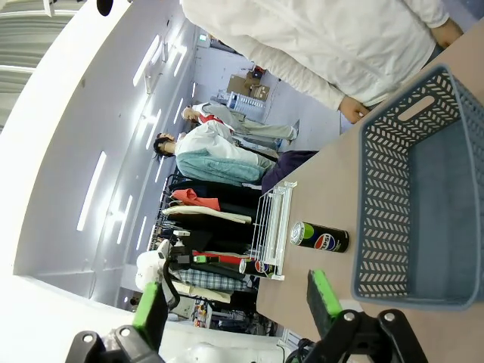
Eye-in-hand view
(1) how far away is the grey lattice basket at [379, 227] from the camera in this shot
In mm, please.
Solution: 420 millimetres
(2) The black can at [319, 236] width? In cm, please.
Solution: 5.4 centimetres
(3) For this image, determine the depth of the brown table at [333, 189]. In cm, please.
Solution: 75.4 centimetres
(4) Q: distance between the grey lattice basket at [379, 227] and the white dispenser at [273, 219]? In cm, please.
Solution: 75.5 centimetres
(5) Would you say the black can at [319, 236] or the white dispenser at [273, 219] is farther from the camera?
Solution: the white dispenser
